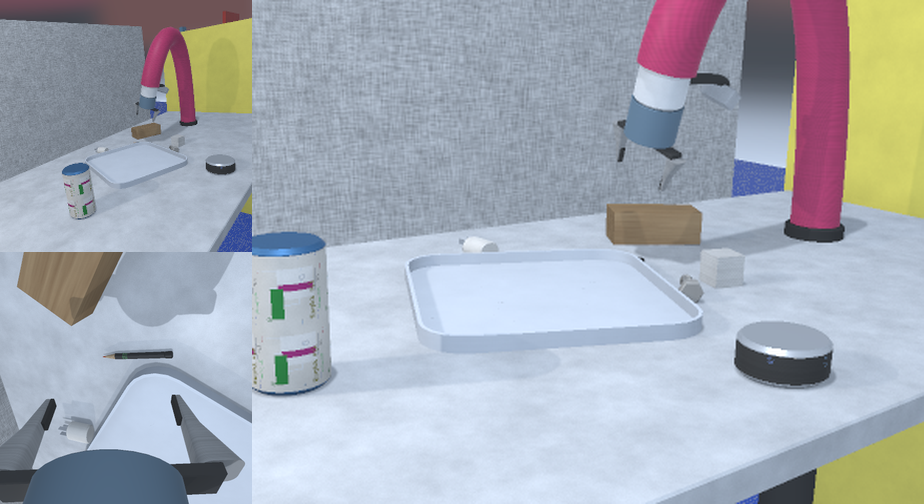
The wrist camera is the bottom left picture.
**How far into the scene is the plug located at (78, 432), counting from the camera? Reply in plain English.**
The depth of the plug located at (78, 432) is 32.7 cm.

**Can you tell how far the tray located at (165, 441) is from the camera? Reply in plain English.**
The camera's distance to the tray located at (165, 441) comes out to 30.4 cm.

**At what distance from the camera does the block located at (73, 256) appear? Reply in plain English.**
From the look of it, the block located at (73, 256) is 15.6 cm from the camera.

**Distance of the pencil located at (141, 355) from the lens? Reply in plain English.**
From the viewpoint of this photo, the pencil located at (141, 355) is 23.1 cm away.

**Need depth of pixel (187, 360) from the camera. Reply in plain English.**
Measured from the camera, pixel (187, 360) is 22.4 cm away.

